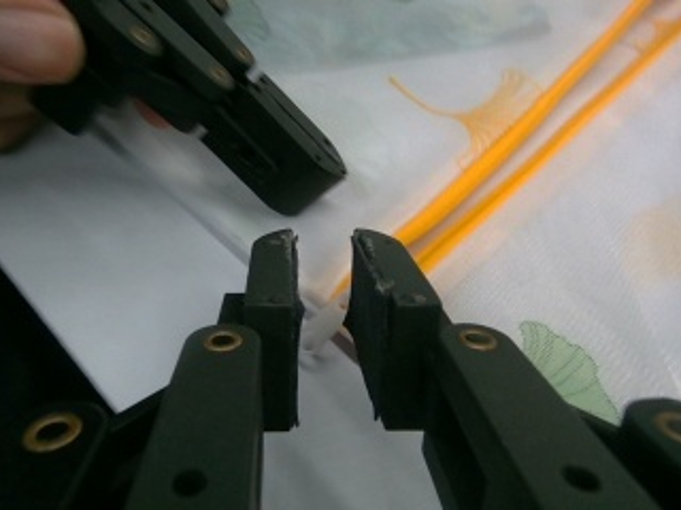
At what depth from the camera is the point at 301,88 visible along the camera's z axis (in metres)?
0.182

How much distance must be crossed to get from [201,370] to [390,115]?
0.138m

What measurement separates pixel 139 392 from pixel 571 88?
188mm

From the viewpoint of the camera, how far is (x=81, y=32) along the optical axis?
0.101m

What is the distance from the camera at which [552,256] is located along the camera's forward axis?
0.147 m

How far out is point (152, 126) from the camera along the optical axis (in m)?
0.166

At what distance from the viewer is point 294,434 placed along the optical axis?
11.5cm

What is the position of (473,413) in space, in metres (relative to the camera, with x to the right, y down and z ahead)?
(0.017, 0.020, 0.060)

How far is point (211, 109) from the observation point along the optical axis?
4.66 inches

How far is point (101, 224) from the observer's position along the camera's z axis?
0.476 feet

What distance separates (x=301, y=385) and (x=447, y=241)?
65 mm

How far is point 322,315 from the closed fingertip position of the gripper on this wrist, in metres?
0.008

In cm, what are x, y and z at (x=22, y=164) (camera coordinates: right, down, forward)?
(-11.5, -3.3, 15.5)

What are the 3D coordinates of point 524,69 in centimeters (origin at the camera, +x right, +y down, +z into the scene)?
(7.3, -7.5, 19.2)

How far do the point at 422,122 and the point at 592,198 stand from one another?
0.205ft

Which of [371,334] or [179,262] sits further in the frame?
[179,262]

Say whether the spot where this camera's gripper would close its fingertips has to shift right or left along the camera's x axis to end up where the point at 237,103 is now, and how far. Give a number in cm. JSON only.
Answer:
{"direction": "left", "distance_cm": 2.6}

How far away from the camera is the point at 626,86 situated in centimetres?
19.0

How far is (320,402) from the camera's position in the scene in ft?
0.391

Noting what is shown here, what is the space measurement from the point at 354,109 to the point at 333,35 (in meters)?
0.042

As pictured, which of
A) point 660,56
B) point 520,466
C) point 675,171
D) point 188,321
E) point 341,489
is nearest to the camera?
point 520,466

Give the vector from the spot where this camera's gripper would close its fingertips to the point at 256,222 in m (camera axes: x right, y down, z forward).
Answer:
(-0.025, -0.019, 0.036)

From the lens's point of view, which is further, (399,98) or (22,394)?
(399,98)

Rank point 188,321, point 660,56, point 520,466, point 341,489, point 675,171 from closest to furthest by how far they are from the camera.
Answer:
point 520,466 → point 341,489 → point 188,321 → point 675,171 → point 660,56

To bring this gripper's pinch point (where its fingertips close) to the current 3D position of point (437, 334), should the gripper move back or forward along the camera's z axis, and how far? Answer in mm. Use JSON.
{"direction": "back", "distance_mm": 38}

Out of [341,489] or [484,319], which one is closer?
[341,489]

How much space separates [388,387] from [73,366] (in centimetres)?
9.6
